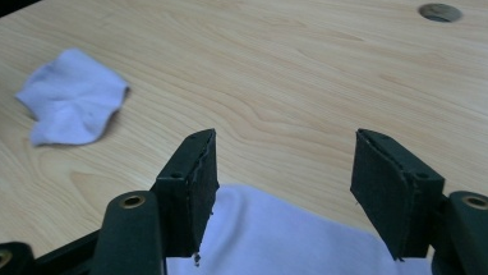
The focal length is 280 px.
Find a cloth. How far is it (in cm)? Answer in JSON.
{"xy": [72, 92], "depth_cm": 26.7}
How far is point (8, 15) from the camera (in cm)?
41.4
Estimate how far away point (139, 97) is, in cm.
27.1
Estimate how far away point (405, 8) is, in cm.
35.3
